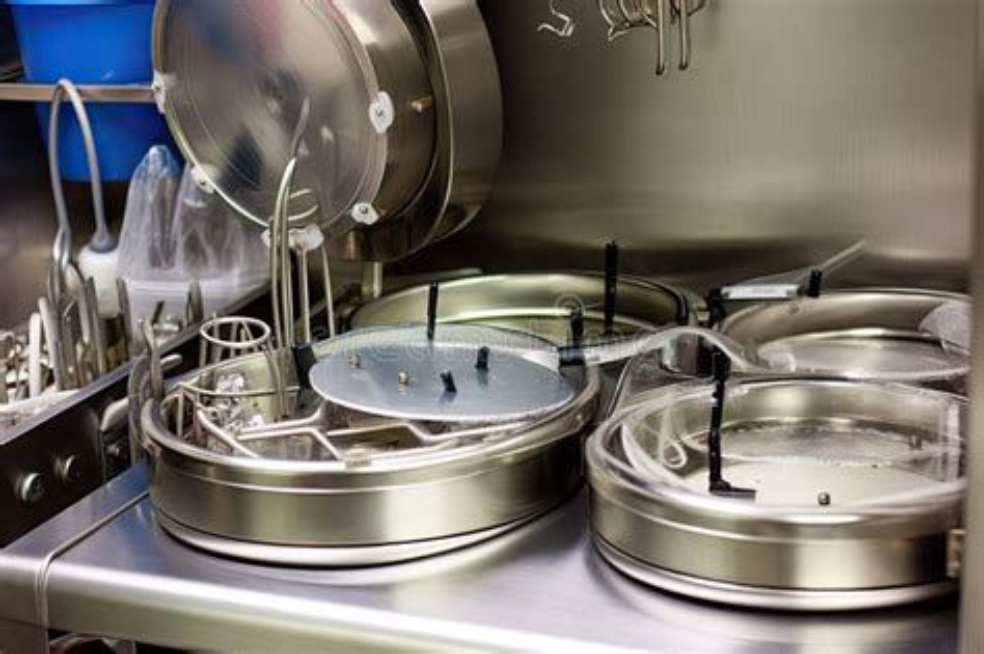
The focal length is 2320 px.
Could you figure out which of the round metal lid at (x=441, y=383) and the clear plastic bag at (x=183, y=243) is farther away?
clear plastic bag
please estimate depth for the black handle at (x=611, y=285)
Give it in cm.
199
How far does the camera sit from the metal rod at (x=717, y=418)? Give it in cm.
168
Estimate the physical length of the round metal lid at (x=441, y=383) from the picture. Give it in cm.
20
